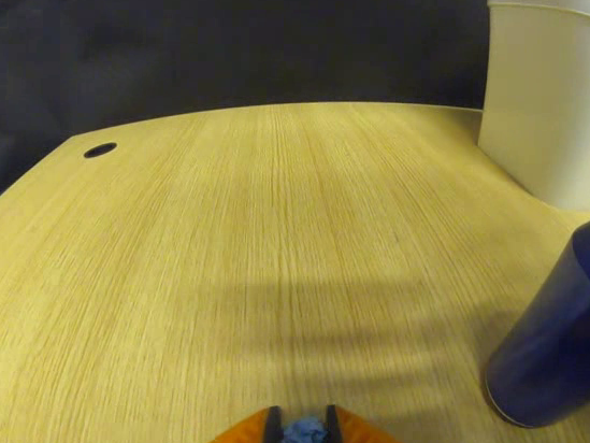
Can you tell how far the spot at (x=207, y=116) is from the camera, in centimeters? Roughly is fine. around 53 centimeters
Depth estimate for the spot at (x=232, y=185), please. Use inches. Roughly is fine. around 13 inches
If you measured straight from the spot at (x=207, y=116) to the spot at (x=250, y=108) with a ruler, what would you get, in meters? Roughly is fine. around 0.07 meters
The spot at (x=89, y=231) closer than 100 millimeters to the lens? no
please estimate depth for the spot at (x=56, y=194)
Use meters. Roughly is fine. around 0.36 meters
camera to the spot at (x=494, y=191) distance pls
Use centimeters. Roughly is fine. around 32 centimeters
